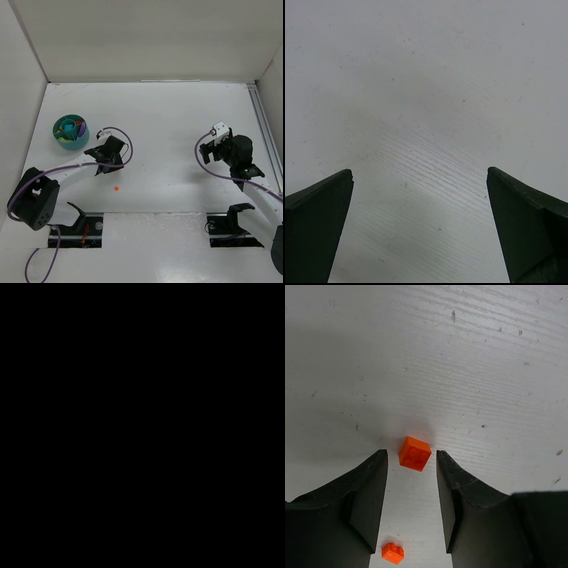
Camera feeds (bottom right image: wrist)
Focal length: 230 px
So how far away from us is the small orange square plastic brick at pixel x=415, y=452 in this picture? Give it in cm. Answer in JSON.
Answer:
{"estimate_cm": 14.3}
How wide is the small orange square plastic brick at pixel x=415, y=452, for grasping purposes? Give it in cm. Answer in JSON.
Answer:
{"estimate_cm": 1.9}
